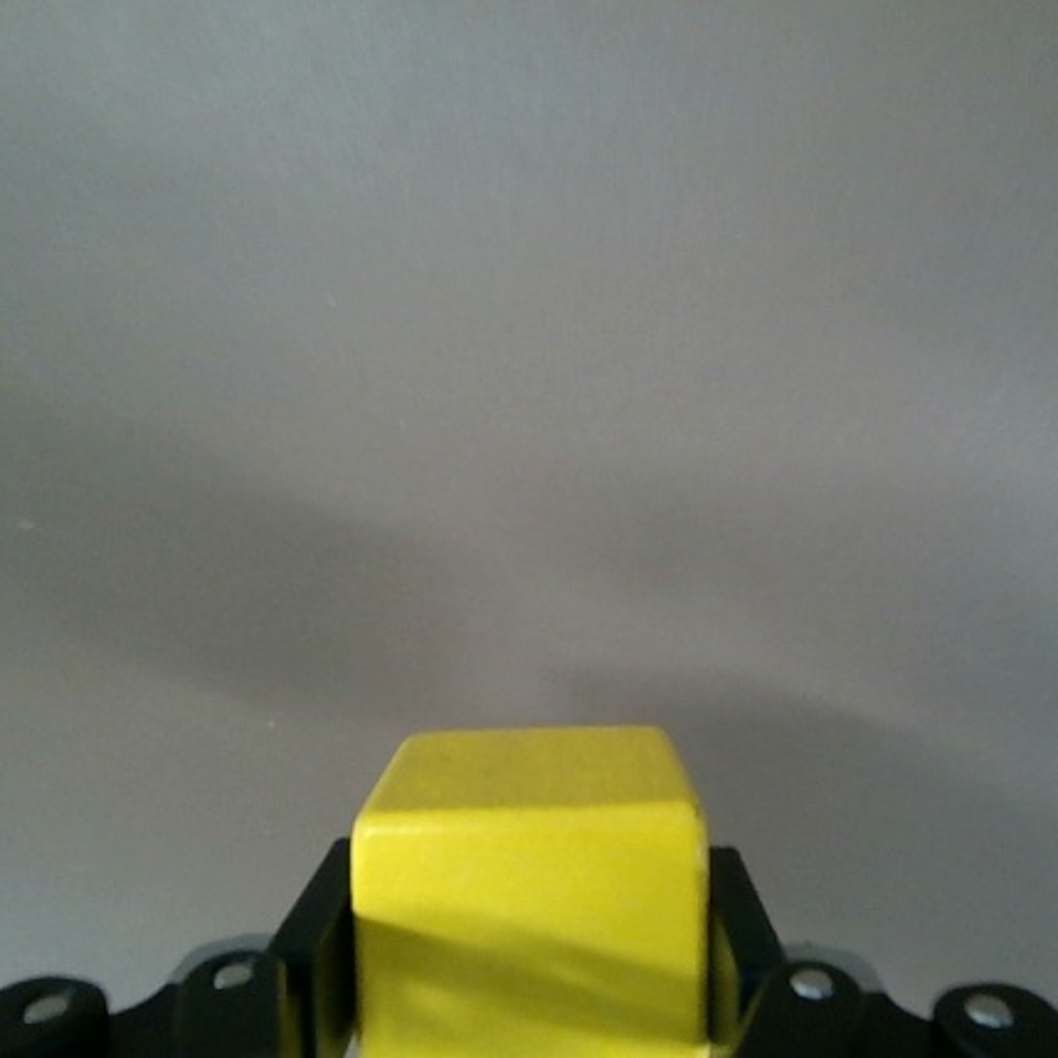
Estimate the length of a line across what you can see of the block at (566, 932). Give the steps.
Physical span ≈ 4.9 cm
Edges: (356, 935), (707, 930)
Apparent span = sqrt((707 - 356)^2 + (935 - 930)^2) = 351 px
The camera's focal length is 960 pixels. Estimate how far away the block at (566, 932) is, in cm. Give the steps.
Depth = focal length * physical span / apparent span = 960 * 4.9 / 351 = 13.4 cm
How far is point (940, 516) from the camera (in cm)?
26.2
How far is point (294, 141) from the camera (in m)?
0.244
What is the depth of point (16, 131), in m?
0.246
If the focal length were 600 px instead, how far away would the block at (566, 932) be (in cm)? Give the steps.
Depth = focal length * physical span / apparent span = 600 * 4.9 / 351 = 8.4 cm
